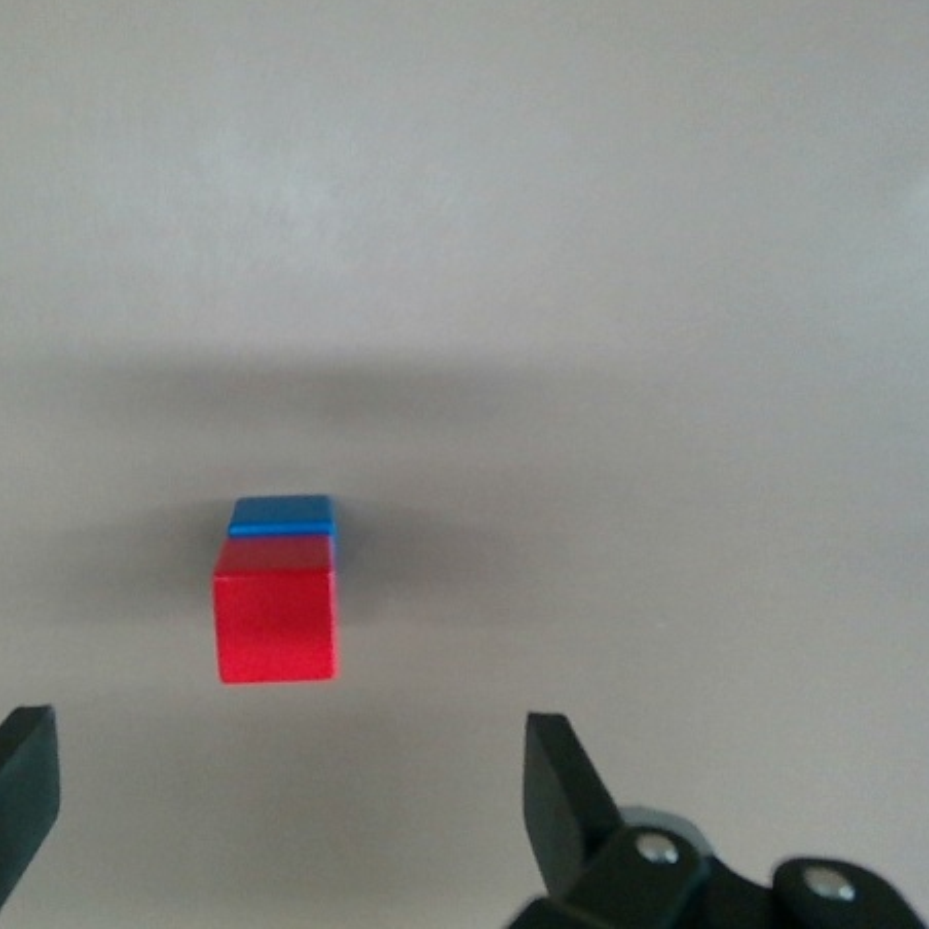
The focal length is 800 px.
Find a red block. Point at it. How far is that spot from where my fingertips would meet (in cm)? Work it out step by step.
Where the fingertips would meet: pixel (298, 728), depth ≈ 16.4 cm
Red block: pixel (276, 623), depth ≈ 32.6 cm
Ahead = object depth − fingertip depth = 32.6 − 16.4 = 16.2 cm
Right of the fingertips ≈ -2.0 cm
Down from the fingertips ≈ 1.6 cm
Distance = √(ahead² + right² + down²) = √(16.2² + (-2.0)² + 1.6²) = 16.4 cm
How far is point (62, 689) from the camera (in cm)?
42.8
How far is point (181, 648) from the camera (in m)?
0.427
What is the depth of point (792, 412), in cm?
41.9
